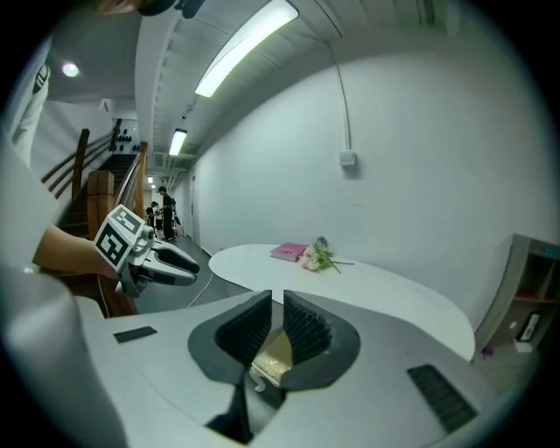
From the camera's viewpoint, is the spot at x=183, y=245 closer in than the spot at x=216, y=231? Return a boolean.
False
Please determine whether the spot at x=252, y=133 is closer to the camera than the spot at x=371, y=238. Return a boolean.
False
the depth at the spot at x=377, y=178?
0.57 metres
